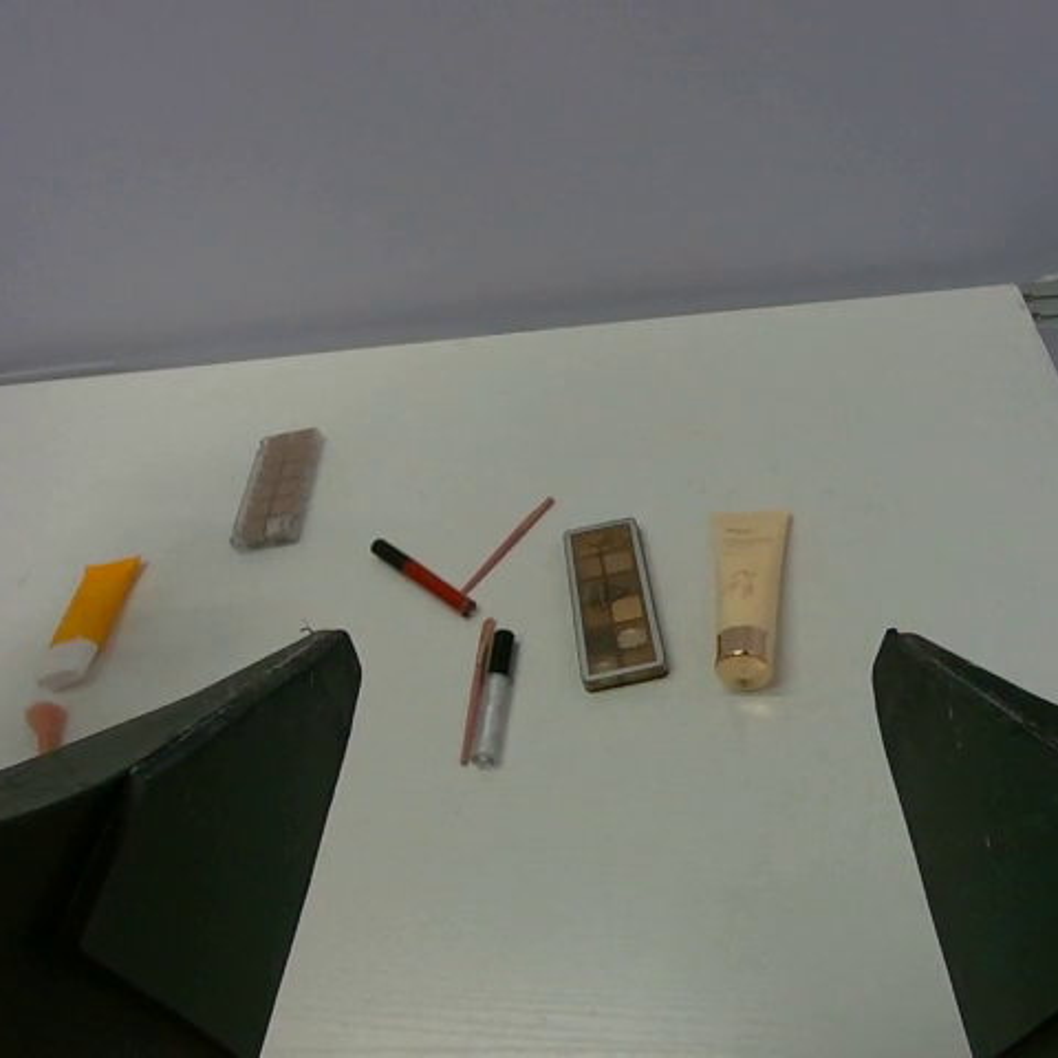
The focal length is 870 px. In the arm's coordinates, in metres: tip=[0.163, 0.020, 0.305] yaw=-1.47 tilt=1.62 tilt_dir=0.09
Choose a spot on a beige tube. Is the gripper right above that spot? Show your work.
Beige tube: at (752, 538)
Where the gripper would land: below the image
Offset right in the image ≈ 0.038 m
Offset up in the image ≈ 0.297 m
Image right, in the arm's axes = (cos(yaw), sin(yaw)) = (cos(-1.47), sin(-1.47)) = (0.101, -0.995)
Image up, in the arm's axes = (-sin(yaw), cos(yaw)) = (0.995, 0.101)
Move = offset right × image right + offset up × image up = 0.038 × (0.101, -0.995) + 0.297 × (0.995, 0.101) = (0.299, -0.008) m
New position = tip + move = (0.163, 0.020) + (0.299, -0.008) = (0.462, 0.012) m
Length of the move = √(0.299² + (-0.008)²) = 0.299 m
Lined up (within 0.02 m)? 0.299 ≥ 0.02, so no
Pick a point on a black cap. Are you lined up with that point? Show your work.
Black cap: at (501, 651)
Where the gripper would land: below the image
Offset right in the image ≈ -0.124 m
Offset up in the image ≈ 0.230 m
Image right, in the arm's axes = (cos(yaw), sin(yaw)) = (cos(-1.47), sin(-1.47)) = (0.101, -0.995)
Image up, in the arm's axes = (-sin(yaw), cos(yaw)) = (0.995, 0.101)
Move = offset right × image right + offset up × image up = -0.124 × (0.101, -0.995) + 0.230 × (0.995, 0.101) = (0.216, 0.147) m
New position = tip + move = (0.163, 0.020) + (0.216, 0.147) = (0.379, 0.167) m
Length of the move = √(0.216² + 0.147²) = 0.261 m
Lined up (within 0.02 m)? 0.261 ≥ 0.02, so no
